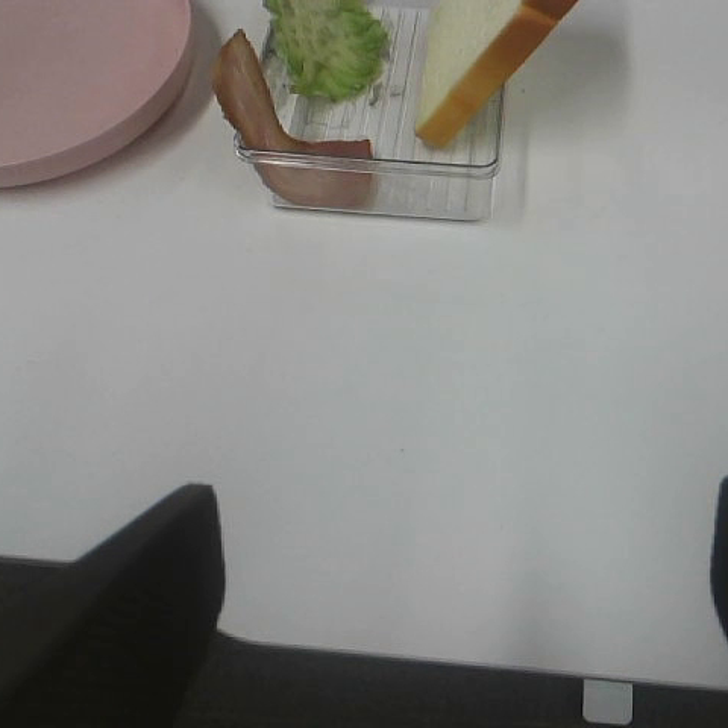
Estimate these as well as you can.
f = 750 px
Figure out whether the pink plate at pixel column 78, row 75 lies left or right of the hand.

left

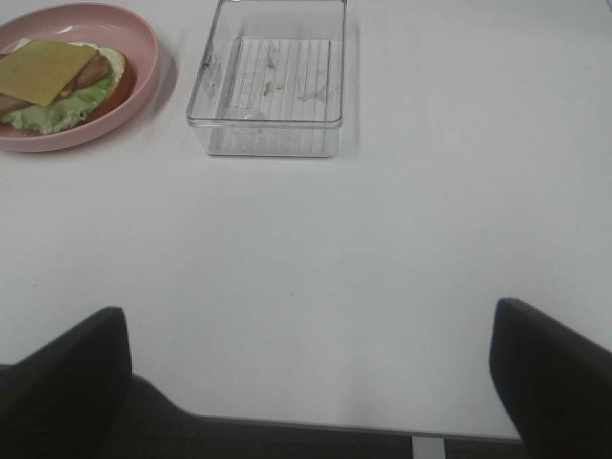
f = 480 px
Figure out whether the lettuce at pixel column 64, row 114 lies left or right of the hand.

left

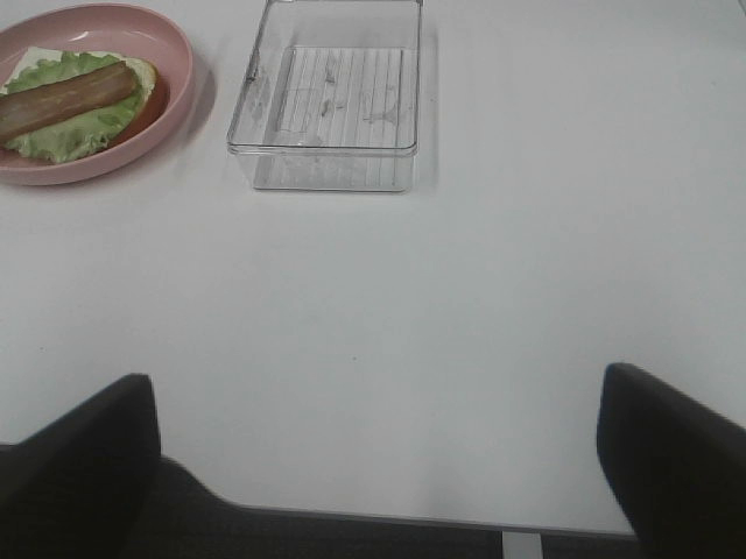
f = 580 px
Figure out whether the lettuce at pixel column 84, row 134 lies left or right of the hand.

left

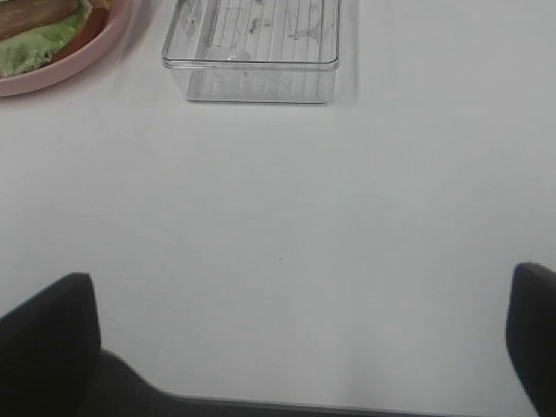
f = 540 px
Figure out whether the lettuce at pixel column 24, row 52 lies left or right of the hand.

left

